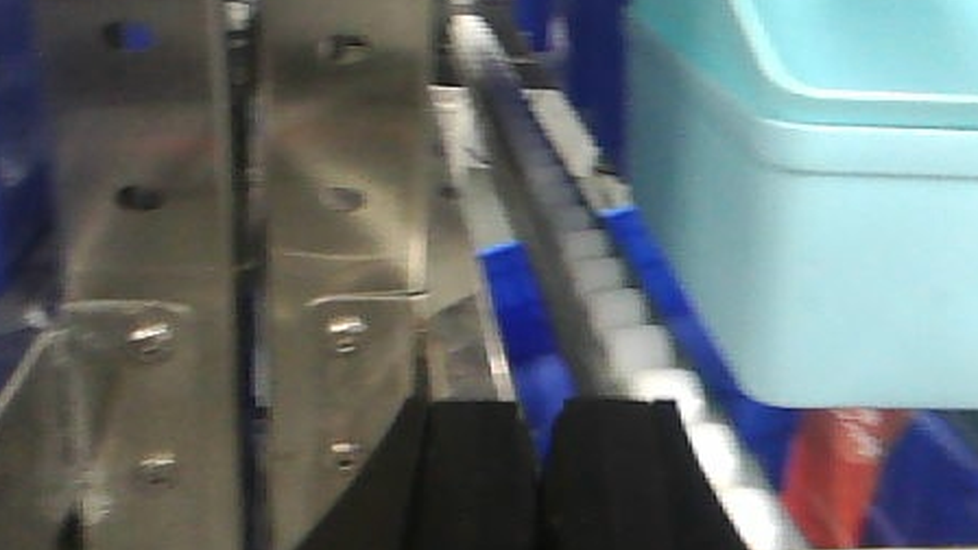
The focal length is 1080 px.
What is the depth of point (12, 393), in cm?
30.5
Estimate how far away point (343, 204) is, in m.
0.33
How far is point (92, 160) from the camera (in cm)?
30.5
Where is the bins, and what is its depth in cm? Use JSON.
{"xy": [939, 234], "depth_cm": 35.1}
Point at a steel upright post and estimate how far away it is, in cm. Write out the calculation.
Pixel: (221, 123)
Edges: (55, 152), (229, 144)
Size in the image = √((229 − 55)² + (152 − 144)²) = 174 px
Real size ≈ 4.9 cm
Depth = focal length × real size ÷ size in the image = 1080 × 4.9 ÷ 174 = 30.4 cm
